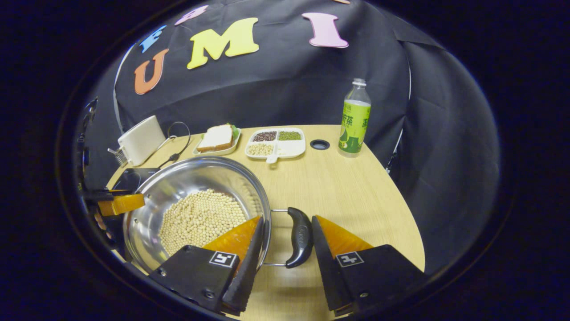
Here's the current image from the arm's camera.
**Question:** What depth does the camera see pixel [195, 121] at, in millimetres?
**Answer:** 591 millimetres or so.

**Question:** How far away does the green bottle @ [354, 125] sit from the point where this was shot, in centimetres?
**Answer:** Approximately 27 centimetres.

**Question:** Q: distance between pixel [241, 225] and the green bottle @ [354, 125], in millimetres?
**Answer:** Close to 290 millimetres.

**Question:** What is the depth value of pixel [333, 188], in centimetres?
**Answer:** Approximately 26 centimetres.

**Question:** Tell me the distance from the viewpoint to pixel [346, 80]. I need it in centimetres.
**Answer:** Its depth is about 47 centimetres.

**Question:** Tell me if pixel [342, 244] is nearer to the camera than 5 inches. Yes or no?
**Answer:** Yes

